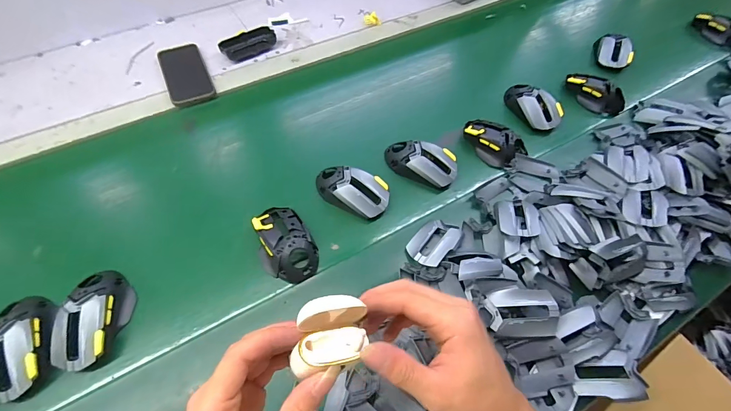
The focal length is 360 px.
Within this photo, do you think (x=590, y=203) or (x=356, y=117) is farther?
(x=356, y=117)

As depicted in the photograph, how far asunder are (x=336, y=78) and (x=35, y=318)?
56.9 cm

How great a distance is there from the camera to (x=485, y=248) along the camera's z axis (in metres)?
0.518

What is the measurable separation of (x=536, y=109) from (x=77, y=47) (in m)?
0.887

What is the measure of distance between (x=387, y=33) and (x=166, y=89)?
44.6 cm

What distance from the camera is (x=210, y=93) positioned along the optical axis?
65.7 cm

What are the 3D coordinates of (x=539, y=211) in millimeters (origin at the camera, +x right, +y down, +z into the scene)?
(250, 8, 521)

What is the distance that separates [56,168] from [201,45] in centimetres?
34.3

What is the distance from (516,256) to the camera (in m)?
0.491

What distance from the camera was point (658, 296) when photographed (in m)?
0.483

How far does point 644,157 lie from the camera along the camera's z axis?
0.564 m

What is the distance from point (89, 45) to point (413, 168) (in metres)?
0.695

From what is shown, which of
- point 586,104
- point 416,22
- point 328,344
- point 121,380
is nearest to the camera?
point 328,344

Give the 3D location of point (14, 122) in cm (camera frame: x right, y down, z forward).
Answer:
(-59.2, -14.0, 61.2)

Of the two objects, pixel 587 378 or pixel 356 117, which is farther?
pixel 356 117

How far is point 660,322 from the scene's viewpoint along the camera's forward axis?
45.4 cm

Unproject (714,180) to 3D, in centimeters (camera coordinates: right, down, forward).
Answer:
(52.8, -3.8, 54.8)

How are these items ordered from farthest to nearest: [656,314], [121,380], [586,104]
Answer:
1. [586,104]
2. [656,314]
3. [121,380]

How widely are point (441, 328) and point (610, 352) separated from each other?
12.60 inches

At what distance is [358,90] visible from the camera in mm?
696

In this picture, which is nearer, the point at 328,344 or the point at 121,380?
the point at 328,344

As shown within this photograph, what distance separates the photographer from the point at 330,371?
0.230 meters

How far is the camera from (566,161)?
62.1cm
